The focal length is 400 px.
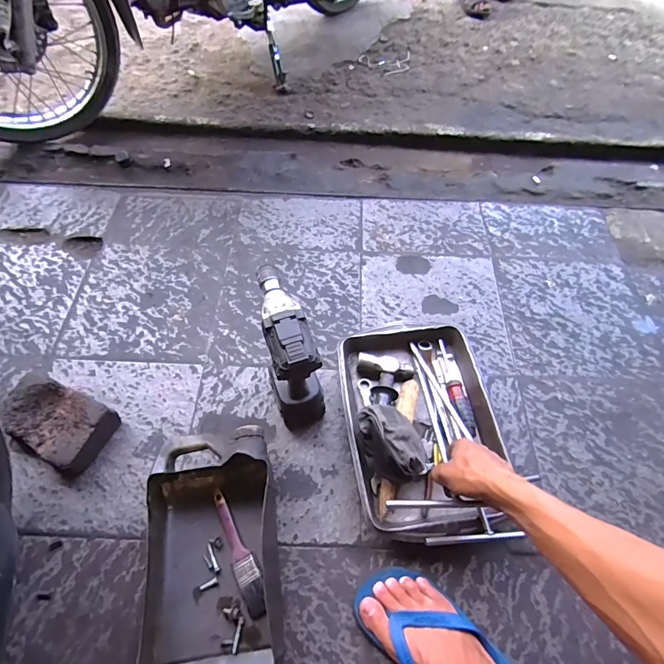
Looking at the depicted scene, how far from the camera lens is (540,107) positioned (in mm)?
1284

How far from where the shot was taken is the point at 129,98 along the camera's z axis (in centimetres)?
121.0

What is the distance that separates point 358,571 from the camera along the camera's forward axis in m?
0.588

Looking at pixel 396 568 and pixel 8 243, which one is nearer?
pixel 396 568

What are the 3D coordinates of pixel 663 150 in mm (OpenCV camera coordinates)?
(1001, -548, 1197)

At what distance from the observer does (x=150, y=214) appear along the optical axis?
941 mm

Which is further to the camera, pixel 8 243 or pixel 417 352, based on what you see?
pixel 8 243

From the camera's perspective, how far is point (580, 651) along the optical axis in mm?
543

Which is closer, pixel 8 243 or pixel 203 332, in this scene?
pixel 203 332

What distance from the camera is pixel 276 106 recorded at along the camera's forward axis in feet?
4.050

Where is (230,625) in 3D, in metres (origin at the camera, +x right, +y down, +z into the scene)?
(-0.140, 0.405, 0.547)

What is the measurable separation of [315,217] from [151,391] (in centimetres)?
53.4

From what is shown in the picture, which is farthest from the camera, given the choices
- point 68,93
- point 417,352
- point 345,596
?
point 68,93

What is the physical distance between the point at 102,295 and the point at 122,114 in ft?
2.210

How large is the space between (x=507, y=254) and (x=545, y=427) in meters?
0.402

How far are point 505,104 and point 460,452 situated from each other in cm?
124.3

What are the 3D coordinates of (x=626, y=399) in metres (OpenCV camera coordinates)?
(0.535, 0.123, 0.720)

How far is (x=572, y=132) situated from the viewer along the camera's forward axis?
3.938 ft

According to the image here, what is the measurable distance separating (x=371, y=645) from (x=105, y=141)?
132.3 centimetres

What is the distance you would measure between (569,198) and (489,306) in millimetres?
476

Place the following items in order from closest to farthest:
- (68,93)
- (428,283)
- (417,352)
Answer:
1. (417,352)
2. (428,283)
3. (68,93)

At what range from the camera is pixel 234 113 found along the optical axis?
4.015 ft

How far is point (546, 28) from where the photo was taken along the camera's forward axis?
5.514ft
